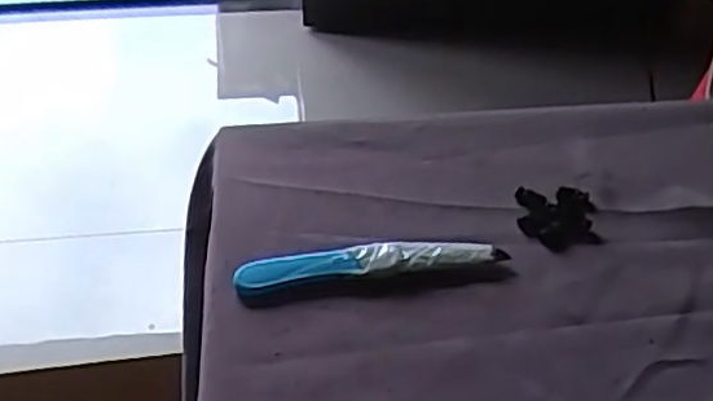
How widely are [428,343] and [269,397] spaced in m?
0.095

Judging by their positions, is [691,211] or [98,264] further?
[98,264]

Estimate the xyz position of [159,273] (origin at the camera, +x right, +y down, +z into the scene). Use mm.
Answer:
(-326, 121, 1316)

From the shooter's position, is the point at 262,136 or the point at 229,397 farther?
the point at 262,136

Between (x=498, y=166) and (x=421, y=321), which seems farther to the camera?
(x=498, y=166)

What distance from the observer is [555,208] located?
1.725ft

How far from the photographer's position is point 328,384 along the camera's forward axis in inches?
16.92

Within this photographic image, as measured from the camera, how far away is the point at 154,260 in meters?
1.292

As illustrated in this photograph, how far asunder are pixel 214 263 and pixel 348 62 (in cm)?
131.9

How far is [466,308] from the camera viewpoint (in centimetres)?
47.0

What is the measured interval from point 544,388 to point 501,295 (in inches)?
2.71

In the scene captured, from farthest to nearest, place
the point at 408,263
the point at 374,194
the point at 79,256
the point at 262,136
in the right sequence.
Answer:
the point at 79,256
the point at 262,136
the point at 374,194
the point at 408,263

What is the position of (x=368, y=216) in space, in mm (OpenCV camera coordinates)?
(8, 11, 527)

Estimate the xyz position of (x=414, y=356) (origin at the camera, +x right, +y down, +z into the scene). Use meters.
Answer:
(0.033, 0.087, 0.446)

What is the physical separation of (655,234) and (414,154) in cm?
17.1

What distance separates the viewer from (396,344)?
45.2cm

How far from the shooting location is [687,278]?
48.1cm

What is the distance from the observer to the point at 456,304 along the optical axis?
1.547ft

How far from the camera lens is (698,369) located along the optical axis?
0.432 m

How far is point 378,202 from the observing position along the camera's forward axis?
53.9cm

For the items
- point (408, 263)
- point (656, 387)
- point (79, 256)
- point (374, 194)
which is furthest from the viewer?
point (79, 256)

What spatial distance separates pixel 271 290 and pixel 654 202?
0.851 feet

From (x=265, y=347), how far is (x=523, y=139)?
25.5 centimetres
